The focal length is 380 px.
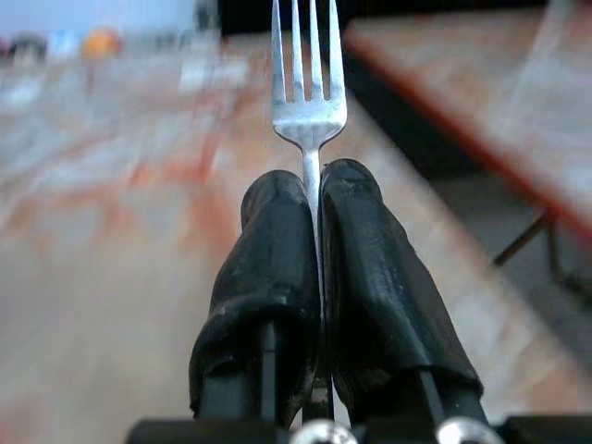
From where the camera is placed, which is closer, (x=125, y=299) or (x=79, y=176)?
(x=125, y=299)

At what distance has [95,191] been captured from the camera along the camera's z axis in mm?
299

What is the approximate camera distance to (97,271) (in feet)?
0.74

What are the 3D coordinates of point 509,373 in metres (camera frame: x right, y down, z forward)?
(0.096, 0.069, 0.163)

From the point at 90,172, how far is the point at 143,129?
8.4cm

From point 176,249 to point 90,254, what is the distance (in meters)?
0.06

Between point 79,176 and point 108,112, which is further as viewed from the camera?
point 108,112

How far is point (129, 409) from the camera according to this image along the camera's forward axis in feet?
0.51

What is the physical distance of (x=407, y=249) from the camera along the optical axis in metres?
0.07

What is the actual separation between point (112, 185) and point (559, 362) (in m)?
0.32

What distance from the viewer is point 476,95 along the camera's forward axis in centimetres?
44.1

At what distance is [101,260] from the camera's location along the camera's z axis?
23.3 cm

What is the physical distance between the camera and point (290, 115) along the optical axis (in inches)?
4.40

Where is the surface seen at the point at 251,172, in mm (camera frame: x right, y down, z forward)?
(-35, -37, 304)

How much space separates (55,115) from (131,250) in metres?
0.30

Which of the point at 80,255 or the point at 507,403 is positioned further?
the point at 80,255

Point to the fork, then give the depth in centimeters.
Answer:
(310, 115), 11.2 centimeters

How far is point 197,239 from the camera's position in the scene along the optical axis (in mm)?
242
